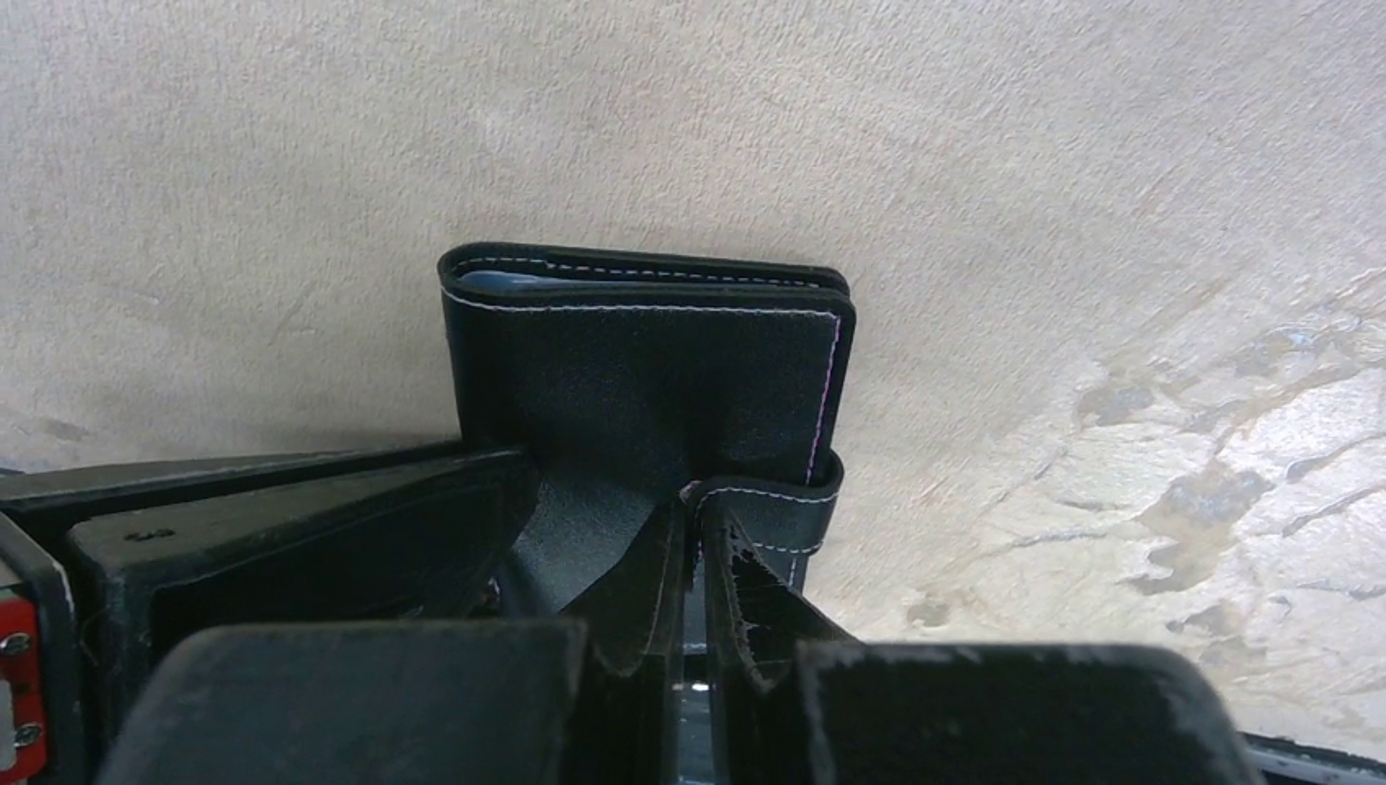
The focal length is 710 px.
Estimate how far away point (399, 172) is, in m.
0.126
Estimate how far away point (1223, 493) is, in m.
0.173
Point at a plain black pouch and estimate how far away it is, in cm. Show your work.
Position in the image: (648, 363)
Edge pixels: (461, 428), (832, 428)
Span in pixels = 832 − 461 = 371 px
Actual span ≈ 7.7 cm
Distance = focal length × actual span / span in pixels = 710 × 7.7 / 371 = 14.7 cm
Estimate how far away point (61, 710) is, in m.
0.075
